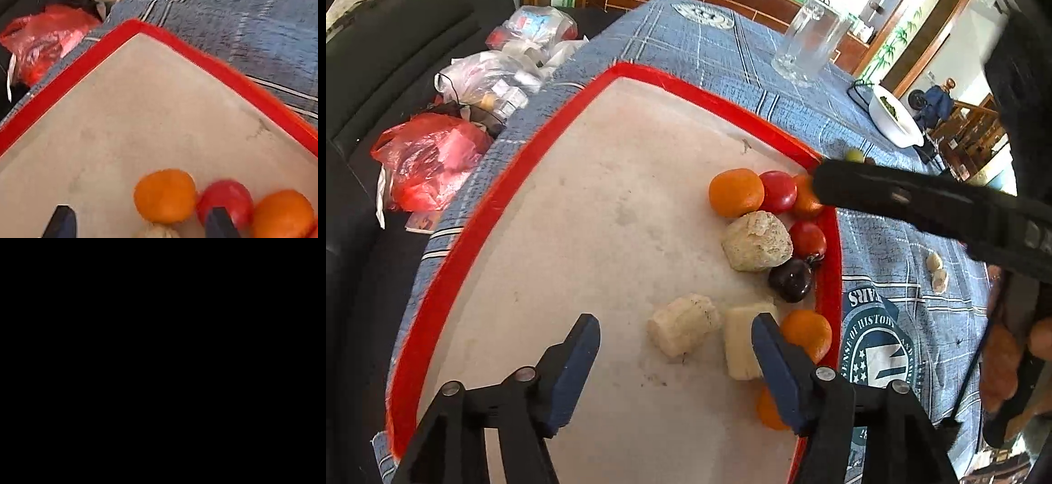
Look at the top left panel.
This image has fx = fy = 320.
Q1. Check whether the width of the orange seen at (164,202) is under 80 mm.
A1. Yes.

Q2. How much distance separates the camera from the tray seen at (233,77)?
A2. Approximately 192 mm.

